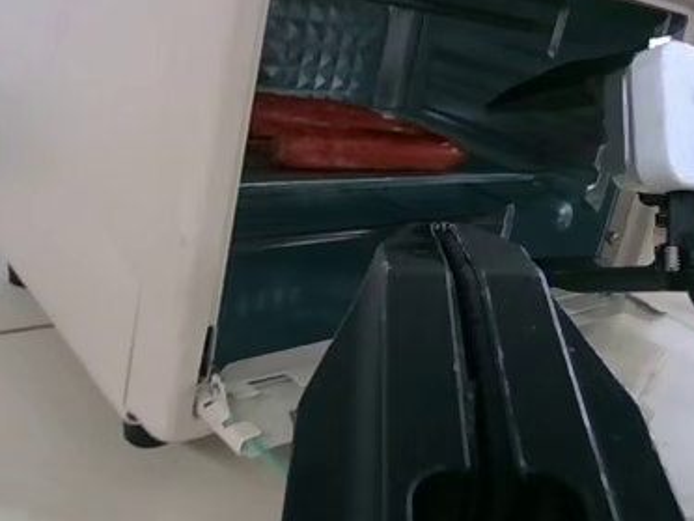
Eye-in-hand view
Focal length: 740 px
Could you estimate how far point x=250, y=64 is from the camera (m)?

approximately 0.201 meters

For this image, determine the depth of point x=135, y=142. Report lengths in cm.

approximately 23.4 centimeters

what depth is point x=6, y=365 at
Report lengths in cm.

approximately 30.0 centimeters

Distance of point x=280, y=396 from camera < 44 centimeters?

yes

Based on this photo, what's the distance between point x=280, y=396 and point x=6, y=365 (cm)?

approximately 12.4 centimeters

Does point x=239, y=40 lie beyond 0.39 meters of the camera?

no

